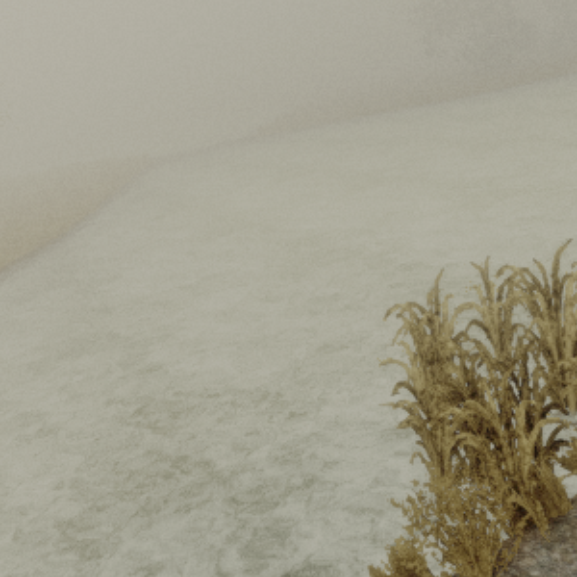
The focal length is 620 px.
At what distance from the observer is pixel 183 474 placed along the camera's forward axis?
292 inches

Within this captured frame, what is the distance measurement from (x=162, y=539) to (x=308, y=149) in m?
26.6

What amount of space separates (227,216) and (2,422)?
1159 cm

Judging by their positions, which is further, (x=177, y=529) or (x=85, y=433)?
(x=85, y=433)

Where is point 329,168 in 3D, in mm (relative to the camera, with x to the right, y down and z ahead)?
(1670, -5012, 24875)

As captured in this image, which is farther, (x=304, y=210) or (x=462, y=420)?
(x=304, y=210)

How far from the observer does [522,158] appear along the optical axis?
19.3m

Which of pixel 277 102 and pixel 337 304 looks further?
pixel 277 102

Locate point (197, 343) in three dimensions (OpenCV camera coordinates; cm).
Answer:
(-159, 88, 1079)

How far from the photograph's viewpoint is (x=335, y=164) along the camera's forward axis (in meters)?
25.4

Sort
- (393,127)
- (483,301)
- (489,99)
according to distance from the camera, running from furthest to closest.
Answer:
(489,99)
(393,127)
(483,301)

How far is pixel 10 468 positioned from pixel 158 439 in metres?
1.97

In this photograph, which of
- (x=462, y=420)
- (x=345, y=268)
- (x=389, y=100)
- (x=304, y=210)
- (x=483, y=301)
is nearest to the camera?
(x=462, y=420)

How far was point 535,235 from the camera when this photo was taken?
12.5 meters

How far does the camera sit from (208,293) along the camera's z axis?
13.1 m

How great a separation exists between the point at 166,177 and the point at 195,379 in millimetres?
23612

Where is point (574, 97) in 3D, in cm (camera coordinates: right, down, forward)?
(1359, -923, 2899)

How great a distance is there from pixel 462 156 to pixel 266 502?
17.6 m

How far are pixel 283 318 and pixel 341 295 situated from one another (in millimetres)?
1236

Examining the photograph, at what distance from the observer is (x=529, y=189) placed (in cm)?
1583
